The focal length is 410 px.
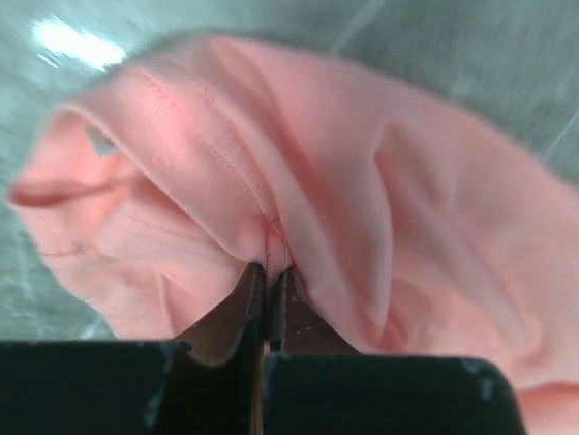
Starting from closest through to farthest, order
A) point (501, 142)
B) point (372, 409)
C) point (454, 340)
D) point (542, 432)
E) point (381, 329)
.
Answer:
1. point (372, 409)
2. point (501, 142)
3. point (381, 329)
4. point (454, 340)
5. point (542, 432)

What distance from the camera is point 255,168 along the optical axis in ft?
0.45

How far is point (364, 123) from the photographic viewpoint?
0.14 m

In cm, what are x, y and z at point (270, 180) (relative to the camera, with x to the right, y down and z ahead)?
(-0.7, -1.2, 13.9)

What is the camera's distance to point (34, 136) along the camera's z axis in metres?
0.14

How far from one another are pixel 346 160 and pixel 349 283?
48 mm

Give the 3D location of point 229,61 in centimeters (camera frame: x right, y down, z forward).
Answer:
(-1.9, -4.9, 12.8)

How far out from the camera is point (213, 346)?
75 mm

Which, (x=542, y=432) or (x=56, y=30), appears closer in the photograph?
(x=56, y=30)

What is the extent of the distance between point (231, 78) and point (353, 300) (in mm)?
93

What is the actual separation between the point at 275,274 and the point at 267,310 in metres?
0.03

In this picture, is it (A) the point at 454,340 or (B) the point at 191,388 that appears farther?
(A) the point at 454,340

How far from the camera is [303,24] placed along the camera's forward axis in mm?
125

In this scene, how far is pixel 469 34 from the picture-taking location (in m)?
0.13

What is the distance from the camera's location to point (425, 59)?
0.13 meters

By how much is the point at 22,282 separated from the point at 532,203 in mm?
218

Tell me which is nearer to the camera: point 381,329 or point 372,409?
point 372,409

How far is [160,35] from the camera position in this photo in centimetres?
12.5

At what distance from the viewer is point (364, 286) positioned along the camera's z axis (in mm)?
159

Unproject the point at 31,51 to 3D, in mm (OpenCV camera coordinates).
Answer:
(-80, -52, 126)

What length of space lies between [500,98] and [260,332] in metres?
0.12

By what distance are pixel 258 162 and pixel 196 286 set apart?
5.9 cm

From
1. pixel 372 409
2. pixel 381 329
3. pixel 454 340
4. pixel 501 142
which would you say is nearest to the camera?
pixel 372 409
